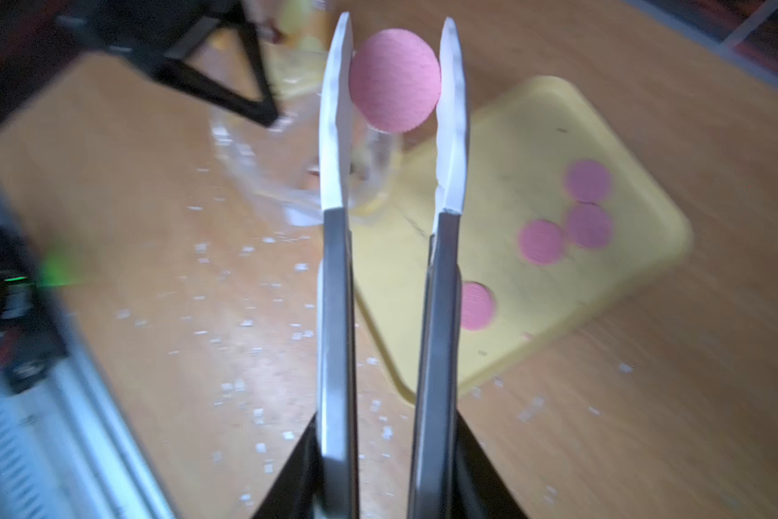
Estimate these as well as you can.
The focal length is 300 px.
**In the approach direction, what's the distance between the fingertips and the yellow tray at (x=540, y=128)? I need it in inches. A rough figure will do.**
11 inches

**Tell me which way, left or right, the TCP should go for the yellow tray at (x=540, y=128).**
Right

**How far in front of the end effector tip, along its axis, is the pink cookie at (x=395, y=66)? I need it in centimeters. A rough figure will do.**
6 centimeters

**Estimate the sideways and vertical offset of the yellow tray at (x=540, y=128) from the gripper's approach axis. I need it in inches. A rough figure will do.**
7 inches to the right, 2 inches up

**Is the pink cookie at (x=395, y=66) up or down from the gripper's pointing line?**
Up

